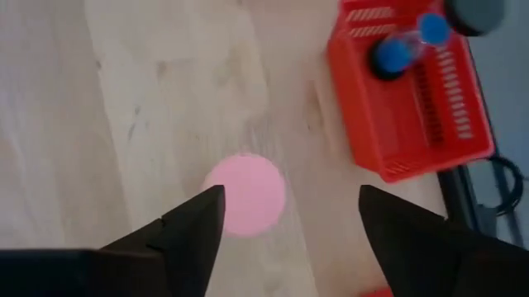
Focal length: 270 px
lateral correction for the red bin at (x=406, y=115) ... right
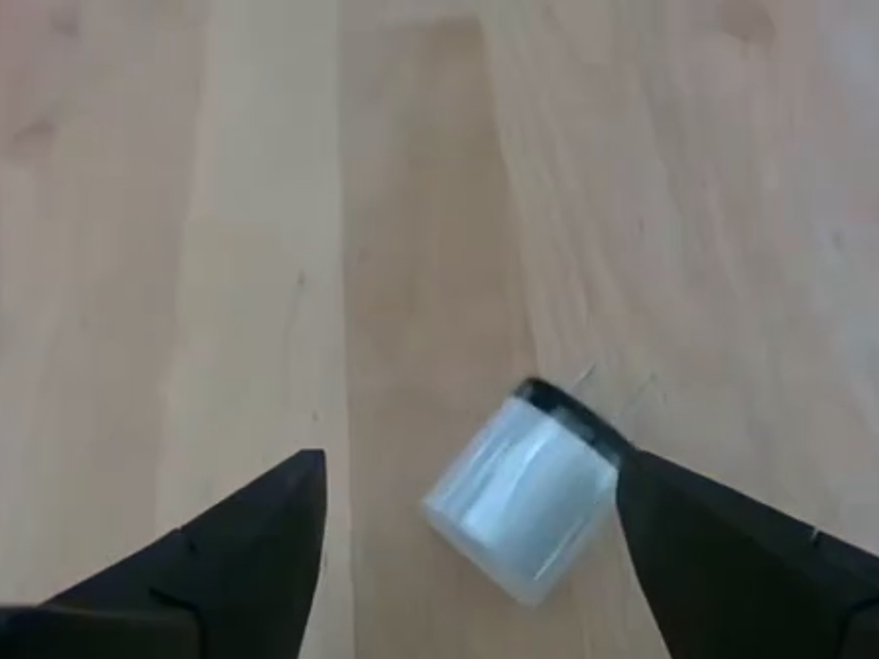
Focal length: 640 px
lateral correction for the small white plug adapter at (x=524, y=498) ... right
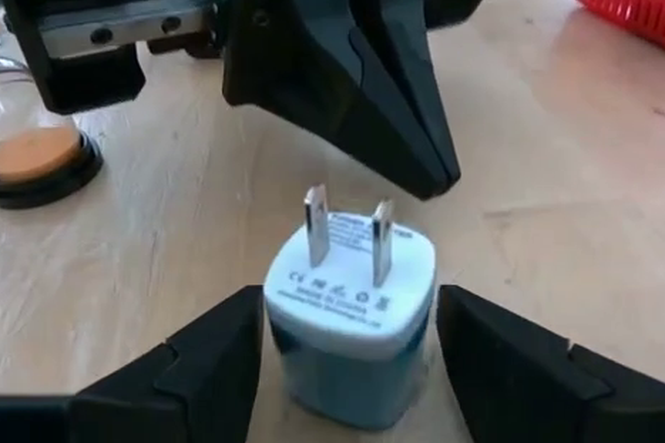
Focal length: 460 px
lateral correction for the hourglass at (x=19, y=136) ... left
